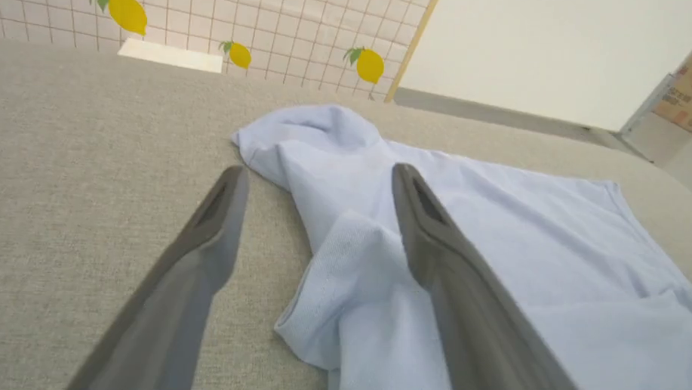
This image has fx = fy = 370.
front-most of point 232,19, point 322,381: Point 322,381
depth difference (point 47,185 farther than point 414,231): 12 cm
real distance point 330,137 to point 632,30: 141 cm
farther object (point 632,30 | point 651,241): Point 632,30
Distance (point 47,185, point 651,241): 55 cm
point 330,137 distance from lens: 33 cm
